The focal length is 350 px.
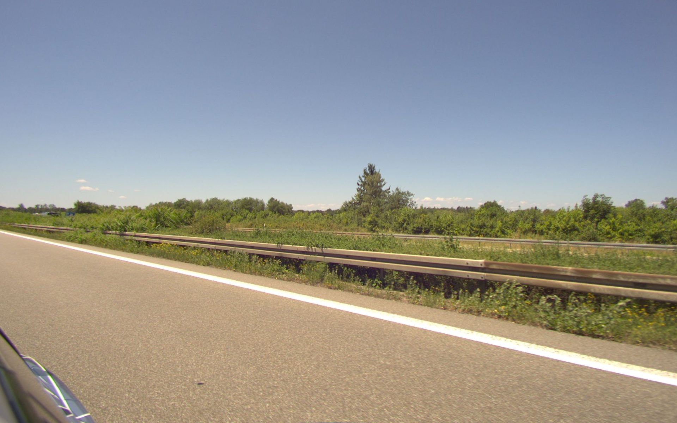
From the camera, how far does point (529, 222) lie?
29.7 m

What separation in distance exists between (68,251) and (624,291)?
18.2m

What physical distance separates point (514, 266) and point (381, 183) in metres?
68.4

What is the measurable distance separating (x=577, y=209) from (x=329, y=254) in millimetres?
27340

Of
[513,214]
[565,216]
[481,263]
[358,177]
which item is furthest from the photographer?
[358,177]

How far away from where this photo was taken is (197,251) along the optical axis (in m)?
11.1

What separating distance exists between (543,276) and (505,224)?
29188mm

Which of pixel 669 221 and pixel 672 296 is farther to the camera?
pixel 669 221

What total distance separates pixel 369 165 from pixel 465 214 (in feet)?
147

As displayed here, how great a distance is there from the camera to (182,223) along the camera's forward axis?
16.7m

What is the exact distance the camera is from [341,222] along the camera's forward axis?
146ft

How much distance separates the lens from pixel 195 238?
1153 centimetres

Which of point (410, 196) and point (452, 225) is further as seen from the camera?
point (410, 196)

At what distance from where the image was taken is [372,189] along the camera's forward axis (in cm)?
7202

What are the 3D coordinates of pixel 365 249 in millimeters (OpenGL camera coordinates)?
(667, -801, -7332)

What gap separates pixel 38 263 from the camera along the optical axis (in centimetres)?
1101

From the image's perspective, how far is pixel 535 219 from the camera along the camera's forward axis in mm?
30053

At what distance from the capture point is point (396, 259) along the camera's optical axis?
21.3 ft

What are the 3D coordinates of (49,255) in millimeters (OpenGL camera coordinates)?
(-11043, -1694, -13706)

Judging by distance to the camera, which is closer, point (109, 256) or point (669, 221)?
point (109, 256)

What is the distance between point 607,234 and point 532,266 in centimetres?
2705

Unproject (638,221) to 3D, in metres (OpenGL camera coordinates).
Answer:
(21.86, -0.78, -25.24)

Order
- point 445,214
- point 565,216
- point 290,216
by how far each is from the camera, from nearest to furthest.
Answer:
point 565,216 → point 445,214 → point 290,216
